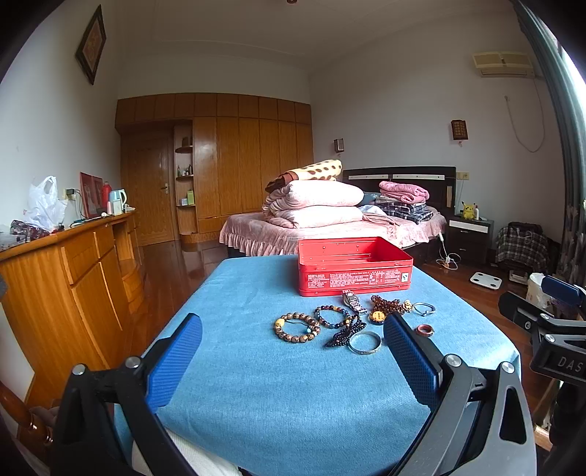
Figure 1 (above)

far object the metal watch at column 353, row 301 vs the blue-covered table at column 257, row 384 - the metal watch
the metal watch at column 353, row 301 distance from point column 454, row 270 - 75.7 inches
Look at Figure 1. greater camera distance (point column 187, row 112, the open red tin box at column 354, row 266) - point column 187, row 112
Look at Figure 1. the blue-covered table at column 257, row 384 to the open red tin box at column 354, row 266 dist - 11.4 inches
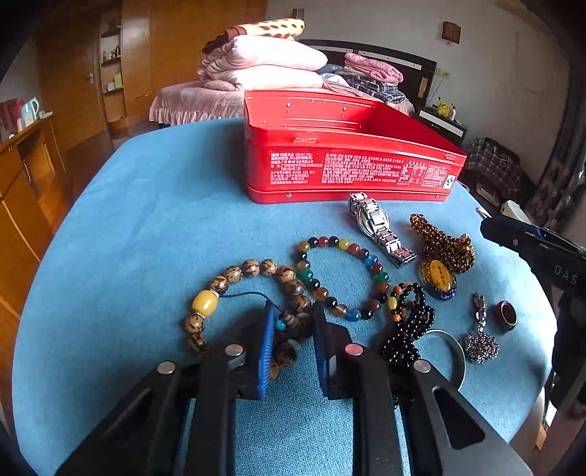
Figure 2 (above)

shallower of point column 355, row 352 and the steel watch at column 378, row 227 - point column 355, row 352
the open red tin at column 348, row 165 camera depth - 7.0 inches
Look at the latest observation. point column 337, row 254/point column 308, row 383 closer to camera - point column 308, row 383
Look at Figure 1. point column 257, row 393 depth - 8.4 inches
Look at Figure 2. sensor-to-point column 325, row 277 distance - 5.7 inches
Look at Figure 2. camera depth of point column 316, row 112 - 13.2 inches
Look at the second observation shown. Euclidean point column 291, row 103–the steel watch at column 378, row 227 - 10.8 inches
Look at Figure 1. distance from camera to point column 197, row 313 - 15.3 inches
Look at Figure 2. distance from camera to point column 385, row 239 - 6.4 inches
